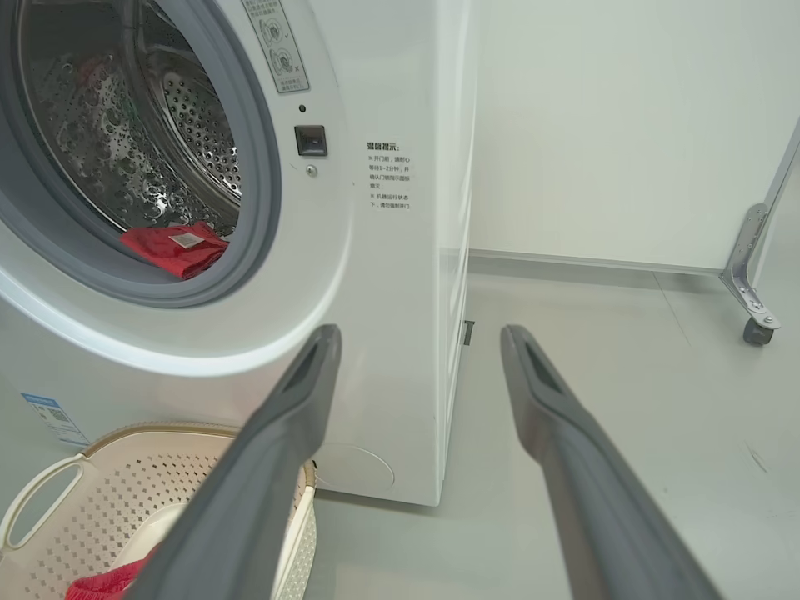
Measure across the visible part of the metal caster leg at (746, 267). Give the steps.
True span ~ 22.4 cm
Opposite edges: (743, 226), (754, 344)
Span in pixels = sqrt((754 - 743)**2 + (344 - 226)**2) = 119 px
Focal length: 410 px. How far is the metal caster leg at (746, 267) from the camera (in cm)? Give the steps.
Depth = focal length * true span / span in pixels = 410 * 22.4 / 119 = 77.2 cm
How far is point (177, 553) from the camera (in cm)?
5.2
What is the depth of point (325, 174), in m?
0.29
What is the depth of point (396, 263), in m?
0.30
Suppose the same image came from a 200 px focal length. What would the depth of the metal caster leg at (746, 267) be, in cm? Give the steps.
Depth = focal length * true span / span in pixels = 200 * 22.4 / 119 = 37.6 cm
